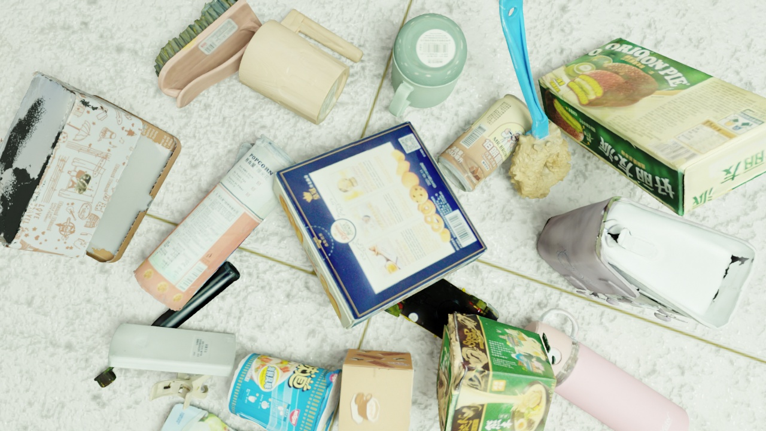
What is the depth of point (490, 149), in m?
0.62
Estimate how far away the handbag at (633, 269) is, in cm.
57.8
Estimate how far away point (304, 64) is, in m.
0.61
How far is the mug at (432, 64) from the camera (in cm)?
63.4
